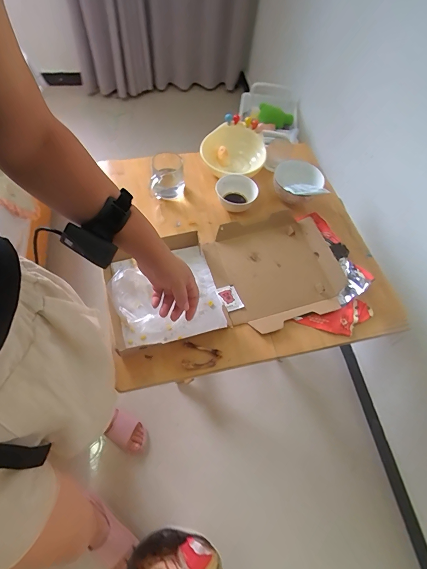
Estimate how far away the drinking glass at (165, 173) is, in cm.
86.7
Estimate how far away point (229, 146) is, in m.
0.916
